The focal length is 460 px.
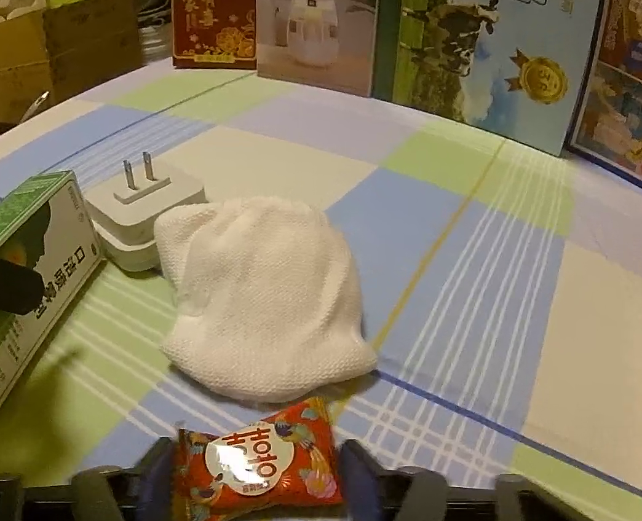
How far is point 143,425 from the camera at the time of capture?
0.159 meters

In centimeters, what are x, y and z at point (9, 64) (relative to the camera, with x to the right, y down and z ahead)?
(-72.5, -52.3, 87.3)

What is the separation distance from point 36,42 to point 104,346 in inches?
40.11

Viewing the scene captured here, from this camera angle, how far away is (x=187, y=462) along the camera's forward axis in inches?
5.29

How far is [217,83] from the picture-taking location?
0.471 m

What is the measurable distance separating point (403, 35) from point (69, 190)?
0.343 m

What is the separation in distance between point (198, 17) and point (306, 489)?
0.513 meters

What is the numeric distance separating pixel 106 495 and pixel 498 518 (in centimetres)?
7.5

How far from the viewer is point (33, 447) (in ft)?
0.470

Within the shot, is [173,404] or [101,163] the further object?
[101,163]

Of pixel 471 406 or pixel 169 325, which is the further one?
pixel 169 325

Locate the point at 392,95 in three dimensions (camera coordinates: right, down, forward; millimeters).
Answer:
(76, -170, 449)

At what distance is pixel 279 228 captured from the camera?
191mm

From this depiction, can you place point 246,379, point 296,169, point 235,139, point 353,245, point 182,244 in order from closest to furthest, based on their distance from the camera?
point 246,379, point 182,244, point 353,245, point 296,169, point 235,139

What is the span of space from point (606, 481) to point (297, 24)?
46.1 cm

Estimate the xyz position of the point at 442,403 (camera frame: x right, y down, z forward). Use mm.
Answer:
(52, 57, 180)

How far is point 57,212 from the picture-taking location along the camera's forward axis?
0.189 meters

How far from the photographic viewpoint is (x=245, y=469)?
0.135 m

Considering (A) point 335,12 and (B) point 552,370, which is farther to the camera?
(A) point 335,12

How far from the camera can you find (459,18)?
37.3 cm

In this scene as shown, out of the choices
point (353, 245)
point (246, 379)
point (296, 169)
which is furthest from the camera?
point (296, 169)

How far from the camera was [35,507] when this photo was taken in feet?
0.229

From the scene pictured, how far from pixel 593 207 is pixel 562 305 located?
0.500 feet
